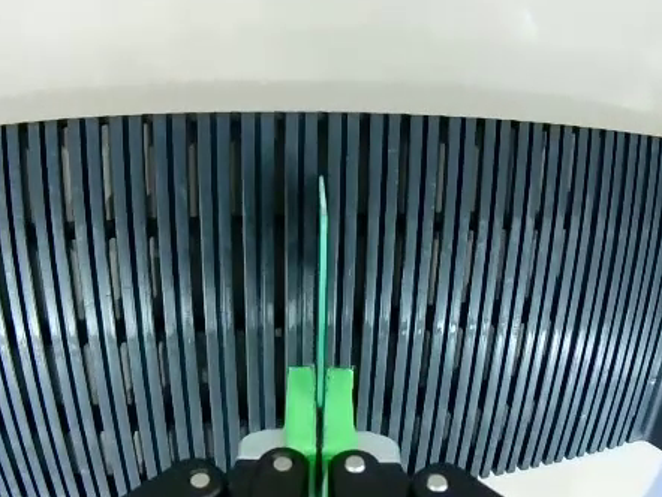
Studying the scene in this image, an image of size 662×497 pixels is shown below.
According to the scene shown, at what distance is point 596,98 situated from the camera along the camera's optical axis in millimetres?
236

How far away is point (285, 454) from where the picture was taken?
10.7cm

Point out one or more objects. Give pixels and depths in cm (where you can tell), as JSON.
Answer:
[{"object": "BCB", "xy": [322, 255]}, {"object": "rack", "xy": [57, 315], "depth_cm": 19.2}]

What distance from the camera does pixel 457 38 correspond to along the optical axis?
0.215 meters

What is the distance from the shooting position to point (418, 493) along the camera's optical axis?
0.095 m

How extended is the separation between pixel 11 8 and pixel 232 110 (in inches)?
4.09

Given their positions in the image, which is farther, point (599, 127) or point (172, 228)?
point (599, 127)

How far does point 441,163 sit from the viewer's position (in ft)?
0.682

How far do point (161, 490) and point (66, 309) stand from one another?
4.92 inches

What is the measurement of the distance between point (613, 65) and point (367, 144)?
0.142 m

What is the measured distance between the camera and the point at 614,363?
0.254m

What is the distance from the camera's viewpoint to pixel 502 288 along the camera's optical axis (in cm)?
22.8

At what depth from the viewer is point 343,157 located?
0.200 metres

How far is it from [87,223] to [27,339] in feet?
0.188

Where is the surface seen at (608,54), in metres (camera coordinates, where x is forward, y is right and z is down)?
(0.231, 0.139, -0.096)

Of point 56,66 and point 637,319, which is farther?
point 637,319

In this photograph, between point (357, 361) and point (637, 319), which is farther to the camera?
point (637, 319)

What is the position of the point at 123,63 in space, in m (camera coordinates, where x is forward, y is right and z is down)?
(0.192, -0.081, -0.073)
